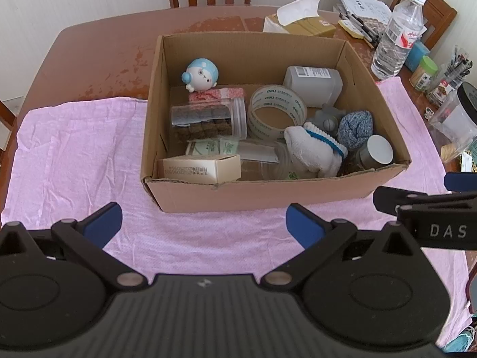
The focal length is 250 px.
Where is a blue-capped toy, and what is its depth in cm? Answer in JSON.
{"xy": [202, 76], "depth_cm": 33.8}
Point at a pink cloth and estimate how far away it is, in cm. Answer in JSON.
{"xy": [72, 155], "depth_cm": 34.5}
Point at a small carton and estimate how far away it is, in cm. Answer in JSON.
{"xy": [200, 170], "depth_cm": 22.6}
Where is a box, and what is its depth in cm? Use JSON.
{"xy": [241, 192], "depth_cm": 22.7}
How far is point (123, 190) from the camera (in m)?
0.318
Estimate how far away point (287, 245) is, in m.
0.278
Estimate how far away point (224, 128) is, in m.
0.302
